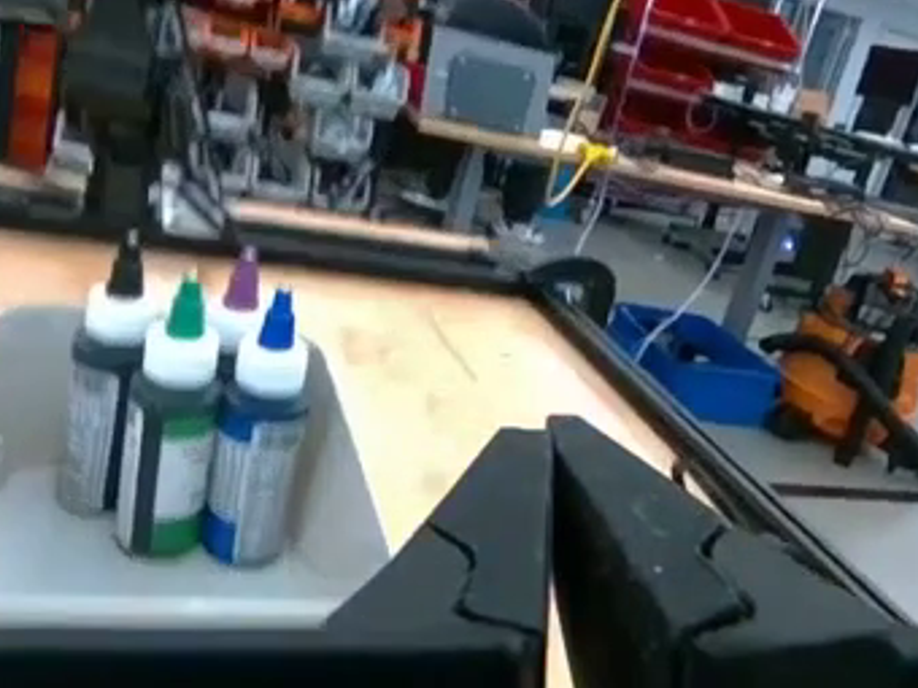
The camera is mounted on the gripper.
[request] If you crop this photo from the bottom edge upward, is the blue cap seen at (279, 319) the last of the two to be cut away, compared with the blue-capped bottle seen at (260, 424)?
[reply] yes
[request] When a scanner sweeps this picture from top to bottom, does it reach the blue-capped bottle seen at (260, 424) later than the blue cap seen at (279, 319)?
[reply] yes
